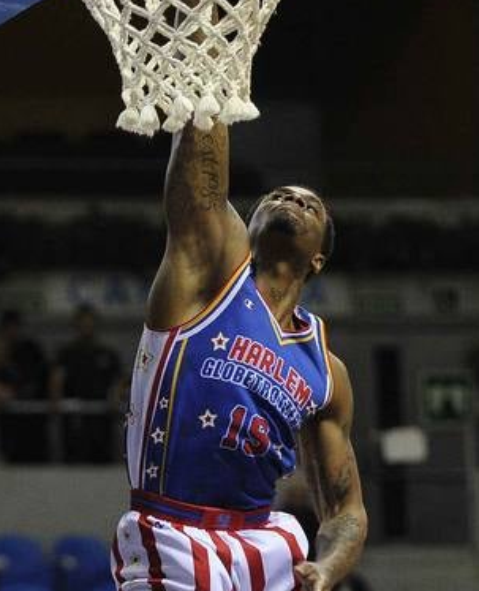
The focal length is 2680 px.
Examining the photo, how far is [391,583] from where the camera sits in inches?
931

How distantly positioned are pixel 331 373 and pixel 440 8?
73.6 feet

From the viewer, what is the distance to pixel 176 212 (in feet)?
22.3

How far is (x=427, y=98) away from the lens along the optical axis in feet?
96.4

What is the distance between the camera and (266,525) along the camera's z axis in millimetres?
7150

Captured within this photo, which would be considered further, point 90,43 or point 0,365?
point 90,43

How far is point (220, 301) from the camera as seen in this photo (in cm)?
694

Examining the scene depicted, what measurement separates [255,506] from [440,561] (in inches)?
660

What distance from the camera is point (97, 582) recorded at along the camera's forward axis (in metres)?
21.2

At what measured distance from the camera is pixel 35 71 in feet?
98.8

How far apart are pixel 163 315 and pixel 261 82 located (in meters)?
22.9

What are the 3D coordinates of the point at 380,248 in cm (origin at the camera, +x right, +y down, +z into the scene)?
(139, -46, 2653)

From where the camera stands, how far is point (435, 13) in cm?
2943

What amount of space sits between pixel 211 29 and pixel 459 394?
2074 centimetres

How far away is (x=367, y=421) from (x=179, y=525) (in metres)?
20.6

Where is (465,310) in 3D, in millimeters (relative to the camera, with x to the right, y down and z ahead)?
(2303, 153, 27276)

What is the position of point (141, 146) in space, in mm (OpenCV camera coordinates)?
(-1000, -1527, 27491)

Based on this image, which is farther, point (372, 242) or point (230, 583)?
point (372, 242)

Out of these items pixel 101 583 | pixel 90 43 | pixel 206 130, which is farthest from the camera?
pixel 90 43

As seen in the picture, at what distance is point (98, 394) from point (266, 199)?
15742 mm

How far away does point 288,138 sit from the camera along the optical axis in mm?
29859

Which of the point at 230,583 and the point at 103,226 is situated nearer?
the point at 230,583

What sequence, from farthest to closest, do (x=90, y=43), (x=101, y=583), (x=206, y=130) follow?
(x=90, y=43) > (x=101, y=583) > (x=206, y=130)
